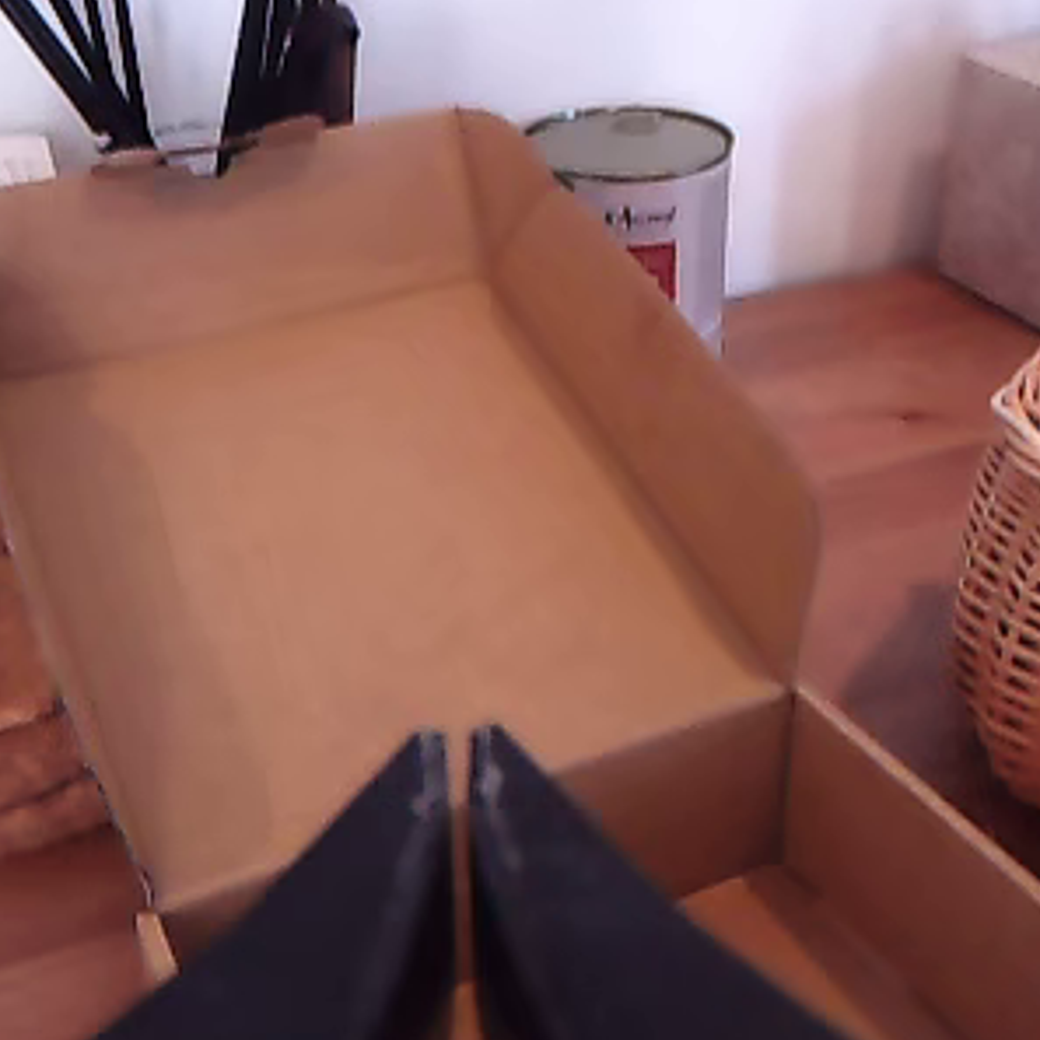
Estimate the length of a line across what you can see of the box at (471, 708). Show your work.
Actual size ≈ 20.5 cm
Edge pixels: (167, 929), (796, 473)
Size in the image = √((796 - 167)² + (929 - 473)²) = 777 px
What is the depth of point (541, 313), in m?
0.54
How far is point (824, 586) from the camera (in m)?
0.61
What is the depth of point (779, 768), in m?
0.46
